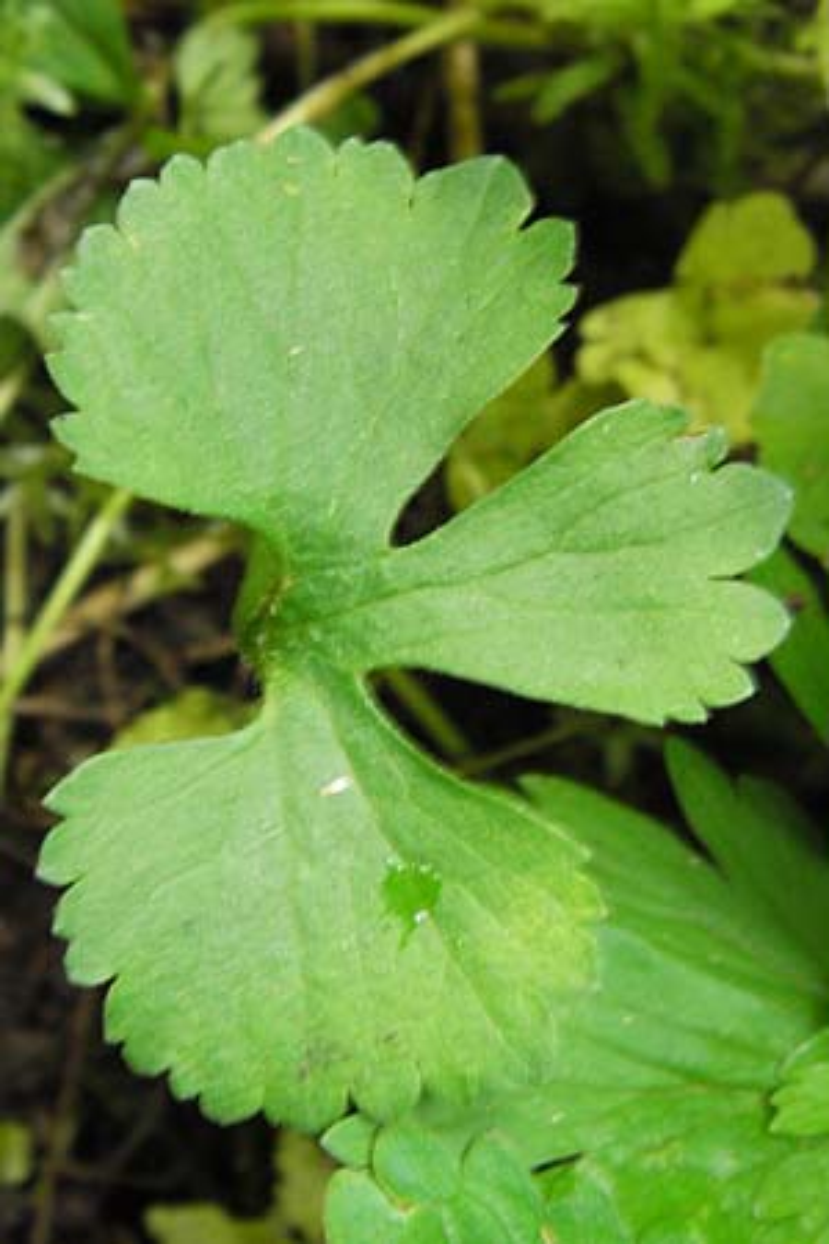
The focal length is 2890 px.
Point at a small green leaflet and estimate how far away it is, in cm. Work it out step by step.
Pixel: (531, 595)
Edge pixels: (332, 1118), (382, 147)
Apparent span = √((382 − 332)² + (1118 − 147)²) = 972 px
Actual span ≈ 6.3 cm
Distance from the camera = focal length × actual span ÷ apparent span = 2890 × 6.3 ÷ 972 = 18.7 cm
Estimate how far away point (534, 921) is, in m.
0.184
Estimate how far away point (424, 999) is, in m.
0.182
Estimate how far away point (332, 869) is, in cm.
18.5
